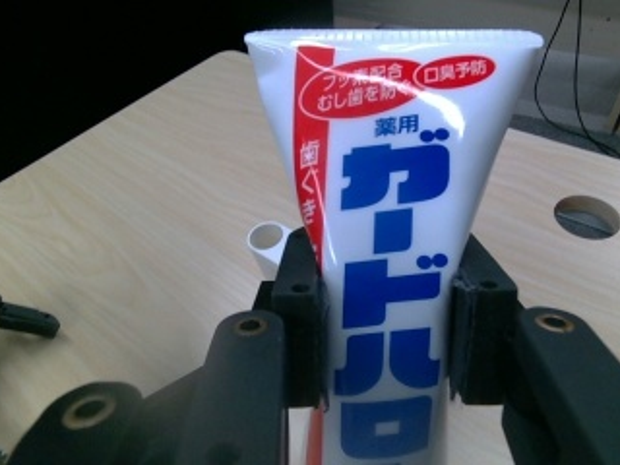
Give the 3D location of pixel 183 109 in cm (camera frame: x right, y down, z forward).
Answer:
(-16.3, -15.9, 55.6)

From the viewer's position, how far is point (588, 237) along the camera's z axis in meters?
0.323

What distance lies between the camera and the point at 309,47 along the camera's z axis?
0.236ft

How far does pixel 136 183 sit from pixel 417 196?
442 mm

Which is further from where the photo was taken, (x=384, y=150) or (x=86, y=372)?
(x=86, y=372)

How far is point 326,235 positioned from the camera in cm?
8.0

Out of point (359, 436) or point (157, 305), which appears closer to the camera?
point (359, 436)

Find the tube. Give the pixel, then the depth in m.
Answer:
(394,183), 0.076 m

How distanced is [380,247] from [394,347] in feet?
0.069

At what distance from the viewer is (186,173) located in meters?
0.461

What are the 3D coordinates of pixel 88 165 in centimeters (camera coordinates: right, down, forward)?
(-25.6, -7.8, 50.4)

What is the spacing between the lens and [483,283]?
75 millimetres

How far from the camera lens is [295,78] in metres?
0.074

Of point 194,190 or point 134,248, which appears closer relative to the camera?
point 134,248

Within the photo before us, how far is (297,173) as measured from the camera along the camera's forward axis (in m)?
0.079

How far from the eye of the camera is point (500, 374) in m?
0.076

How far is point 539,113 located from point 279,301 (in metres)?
1.661
